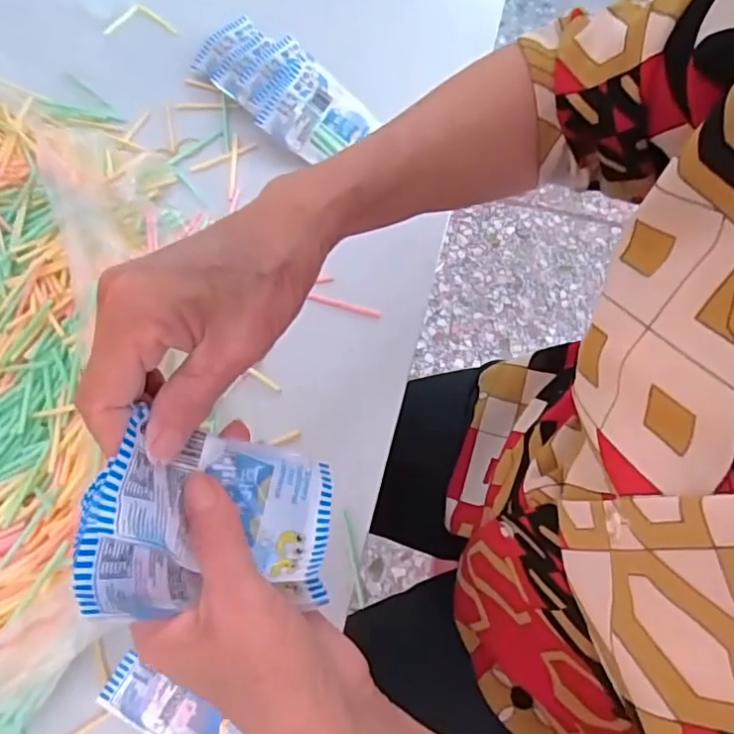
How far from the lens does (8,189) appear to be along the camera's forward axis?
461 mm

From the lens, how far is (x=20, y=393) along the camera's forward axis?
40.1cm

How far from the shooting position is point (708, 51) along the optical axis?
23.9cm

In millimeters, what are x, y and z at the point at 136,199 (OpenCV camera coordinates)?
(-169, -122, 428)

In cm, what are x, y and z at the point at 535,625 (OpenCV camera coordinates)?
(11.0, 16.9, 38.3)

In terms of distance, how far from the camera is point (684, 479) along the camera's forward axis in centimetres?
22.8

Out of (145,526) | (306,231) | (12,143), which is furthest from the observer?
(12,143)

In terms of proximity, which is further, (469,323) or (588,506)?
(469,323)

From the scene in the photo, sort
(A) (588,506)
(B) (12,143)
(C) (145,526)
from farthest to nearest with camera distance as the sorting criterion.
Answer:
(B) (12,143), (A) (588,506), (C) (145,526)

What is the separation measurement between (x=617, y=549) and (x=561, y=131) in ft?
0.720

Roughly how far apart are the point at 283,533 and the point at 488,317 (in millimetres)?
1035

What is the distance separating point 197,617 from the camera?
221 millimetres

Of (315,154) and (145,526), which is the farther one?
(315,154)

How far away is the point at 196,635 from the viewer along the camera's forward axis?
0.716 ft

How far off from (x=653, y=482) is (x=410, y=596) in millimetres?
378

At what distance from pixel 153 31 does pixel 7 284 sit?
1.082 ft

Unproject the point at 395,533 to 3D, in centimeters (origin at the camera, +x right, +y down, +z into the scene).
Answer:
(2.9, 16.9, 59.3)

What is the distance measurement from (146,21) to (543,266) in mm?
928

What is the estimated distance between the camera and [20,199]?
0.454 meters

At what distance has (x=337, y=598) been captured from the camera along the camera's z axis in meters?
0.371

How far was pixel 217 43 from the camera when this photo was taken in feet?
1.696

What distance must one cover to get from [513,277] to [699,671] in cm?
111.7

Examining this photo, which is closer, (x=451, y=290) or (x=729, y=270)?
(x=729, y=270)
